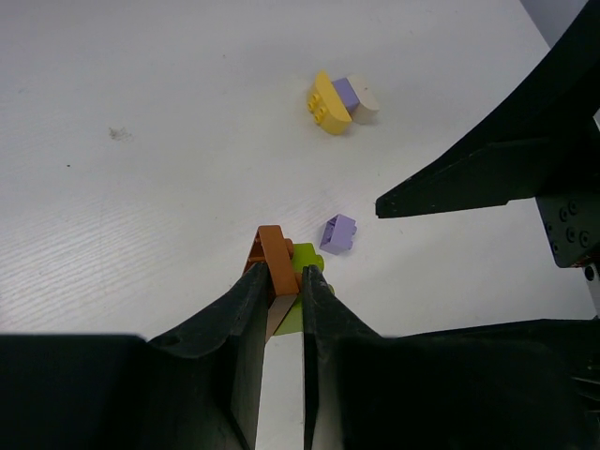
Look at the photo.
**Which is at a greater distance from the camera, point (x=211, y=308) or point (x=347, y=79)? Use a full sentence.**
Ranking point (x=211, y=308) and point (x=347, y=79) by depth, the farther comes out as point (x=347, y=79).

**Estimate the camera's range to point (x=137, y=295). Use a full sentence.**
From the viewpoint of this photo, point (x=137, y=295) is 0.314 metres away.

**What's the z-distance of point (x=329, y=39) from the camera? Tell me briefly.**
The picture puts point (x=329, y=39) at a depth of 0.434 metres.

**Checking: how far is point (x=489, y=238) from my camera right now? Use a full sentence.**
In this image, the depth of point (x=489, y=238) is roughly 0.436 metres.

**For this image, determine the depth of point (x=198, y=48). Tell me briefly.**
The distance from the camera to point (x=198, y=48) is 0.382 metres.

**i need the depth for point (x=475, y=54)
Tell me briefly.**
In camera coordinates, point (x=475, y=54) has a depth of 0.502 metres.

